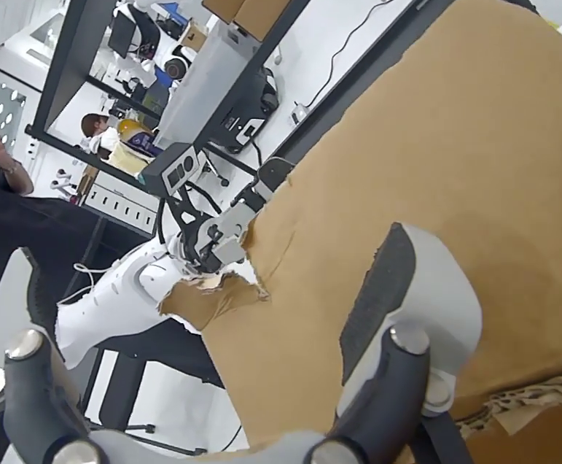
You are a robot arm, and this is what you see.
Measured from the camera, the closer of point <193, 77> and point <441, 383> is point <441, 383>.
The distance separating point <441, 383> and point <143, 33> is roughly 2217mm.
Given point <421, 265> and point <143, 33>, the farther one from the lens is point <143, 33>.
